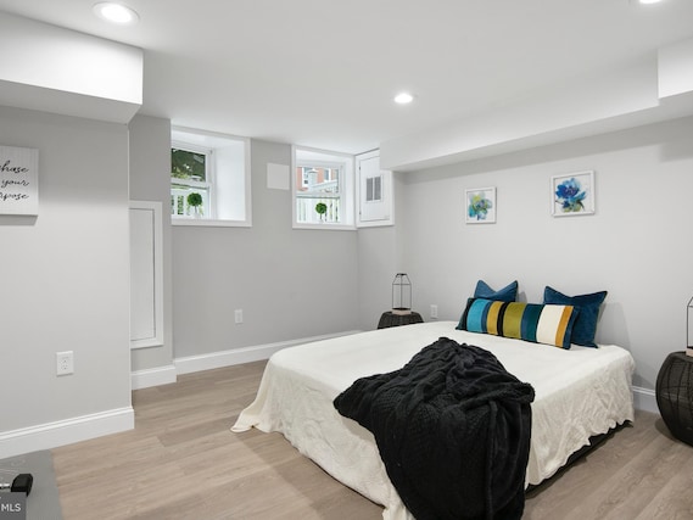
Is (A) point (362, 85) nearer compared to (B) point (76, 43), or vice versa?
(B) point (76, 43)

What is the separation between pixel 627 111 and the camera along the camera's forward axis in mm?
2724

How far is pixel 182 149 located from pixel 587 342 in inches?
155

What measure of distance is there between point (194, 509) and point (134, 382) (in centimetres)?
192

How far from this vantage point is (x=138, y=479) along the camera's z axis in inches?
82.9

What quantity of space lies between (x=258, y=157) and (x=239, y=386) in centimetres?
229

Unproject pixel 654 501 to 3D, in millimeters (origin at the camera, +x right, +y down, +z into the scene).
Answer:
(1403, 1100, 1963)

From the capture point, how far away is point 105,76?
7.35 feet

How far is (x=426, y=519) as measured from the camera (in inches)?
65.9

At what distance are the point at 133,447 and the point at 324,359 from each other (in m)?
1.24

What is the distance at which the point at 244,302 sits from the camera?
426 cm

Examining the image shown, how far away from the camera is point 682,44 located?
2.39 m

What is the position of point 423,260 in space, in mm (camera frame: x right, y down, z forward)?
(820, 0, 4526)

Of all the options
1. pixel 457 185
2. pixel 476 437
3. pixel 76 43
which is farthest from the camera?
pixel 457 185

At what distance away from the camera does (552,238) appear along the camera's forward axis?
3.50 m

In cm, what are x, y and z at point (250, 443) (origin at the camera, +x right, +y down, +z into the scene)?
(-58, 111, 250)

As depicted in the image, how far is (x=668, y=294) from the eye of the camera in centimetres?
291

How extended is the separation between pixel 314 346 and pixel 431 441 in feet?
4.33

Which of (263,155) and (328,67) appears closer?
(328,67)

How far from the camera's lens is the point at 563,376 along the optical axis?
7.63 ft

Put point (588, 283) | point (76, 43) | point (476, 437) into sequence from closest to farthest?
point (476, 437) < point (76, 43) < point (588, 283)

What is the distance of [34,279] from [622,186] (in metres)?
3.94

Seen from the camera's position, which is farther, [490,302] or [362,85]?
[490,302]
